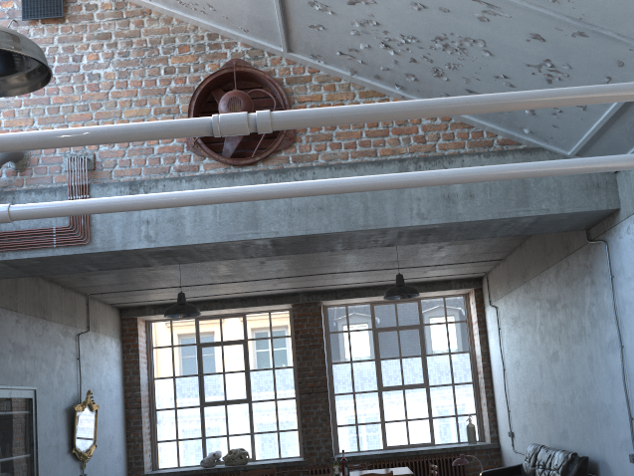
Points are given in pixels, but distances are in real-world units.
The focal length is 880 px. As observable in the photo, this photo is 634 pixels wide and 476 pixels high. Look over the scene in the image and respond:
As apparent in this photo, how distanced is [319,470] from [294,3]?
1047 cm

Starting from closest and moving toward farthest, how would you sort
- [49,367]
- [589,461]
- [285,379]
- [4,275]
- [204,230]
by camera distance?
[204,230]
[4,275]
[589,461]
[49,367]
[285,379]

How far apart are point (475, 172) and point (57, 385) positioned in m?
9.11

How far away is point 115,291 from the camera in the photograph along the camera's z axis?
14423mm

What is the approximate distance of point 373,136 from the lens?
8.64 meters

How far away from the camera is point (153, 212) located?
27.7 feet

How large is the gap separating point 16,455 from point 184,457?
25.9 ft

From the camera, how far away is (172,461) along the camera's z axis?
17.0 meters

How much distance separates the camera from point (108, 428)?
15.2m

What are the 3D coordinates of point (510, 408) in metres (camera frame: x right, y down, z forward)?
(3.25, 2.88, 14.75)

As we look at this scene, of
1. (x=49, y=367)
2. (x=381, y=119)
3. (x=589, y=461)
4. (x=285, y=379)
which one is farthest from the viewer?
(x=285, y=379)

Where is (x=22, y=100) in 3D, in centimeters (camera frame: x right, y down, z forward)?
(-290, -136, 881)

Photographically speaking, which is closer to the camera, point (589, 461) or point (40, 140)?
point (40, 140)

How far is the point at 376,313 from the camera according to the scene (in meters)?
17.3

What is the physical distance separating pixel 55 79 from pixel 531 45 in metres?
4.77

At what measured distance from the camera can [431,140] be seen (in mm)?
8618

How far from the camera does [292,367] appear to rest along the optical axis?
1720 centimetres

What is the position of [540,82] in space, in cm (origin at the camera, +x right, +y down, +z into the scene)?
(182, -127, 714)

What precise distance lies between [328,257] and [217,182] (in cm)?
451

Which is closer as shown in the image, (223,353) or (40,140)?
(40,140)

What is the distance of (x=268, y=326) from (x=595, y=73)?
11.6 metres

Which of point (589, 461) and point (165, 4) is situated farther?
point (589, 461)

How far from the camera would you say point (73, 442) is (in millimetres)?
13114
